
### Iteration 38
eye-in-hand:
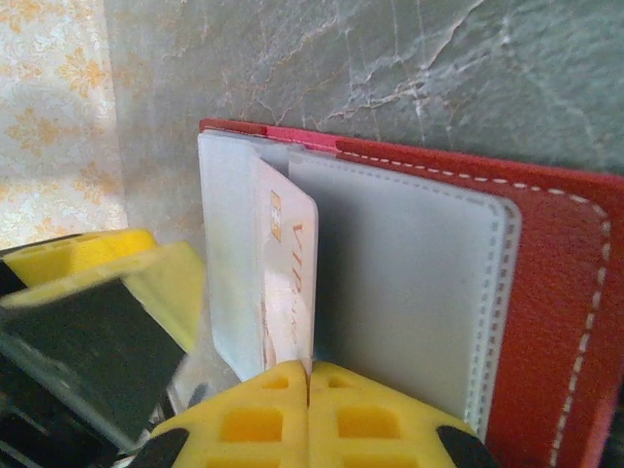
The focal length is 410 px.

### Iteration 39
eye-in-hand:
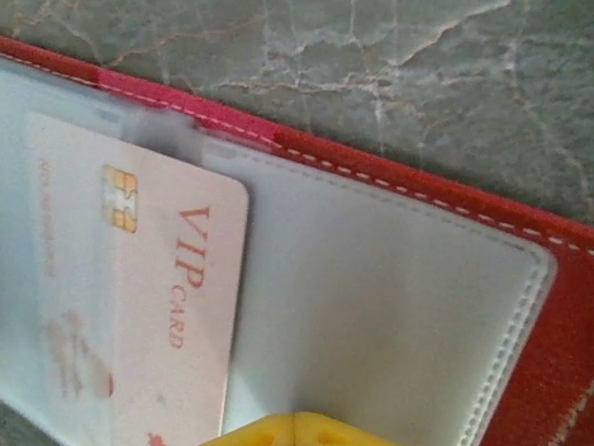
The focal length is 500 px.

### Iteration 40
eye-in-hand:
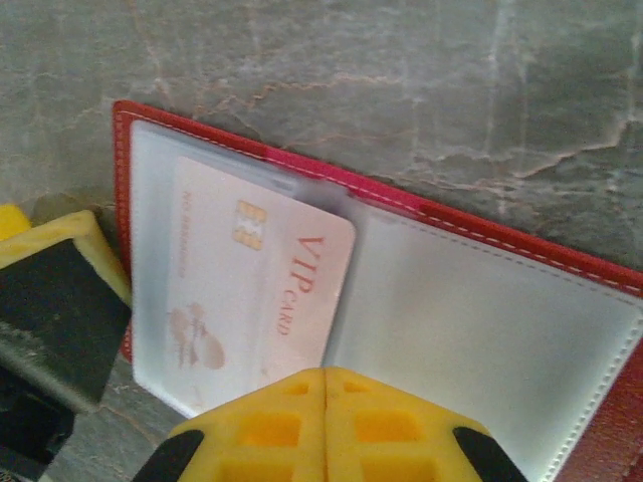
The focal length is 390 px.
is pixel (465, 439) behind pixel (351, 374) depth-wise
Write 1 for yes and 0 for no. 0
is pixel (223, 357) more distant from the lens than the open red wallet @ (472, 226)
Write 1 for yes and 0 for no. 1
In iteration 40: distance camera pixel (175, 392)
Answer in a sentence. That's 5.6 inches.
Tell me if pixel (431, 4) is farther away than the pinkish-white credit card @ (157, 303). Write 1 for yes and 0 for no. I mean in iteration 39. 0
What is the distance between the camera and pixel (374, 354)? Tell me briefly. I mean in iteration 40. 4.0 inches, roughly.
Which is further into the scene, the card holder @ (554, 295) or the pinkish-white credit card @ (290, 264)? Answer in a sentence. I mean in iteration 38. It would be the pinkish-white credit card.
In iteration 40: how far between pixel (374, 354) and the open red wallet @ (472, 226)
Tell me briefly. About 1.6 inches apart.
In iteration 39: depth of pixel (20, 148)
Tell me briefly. Approximately 4.3 inches.
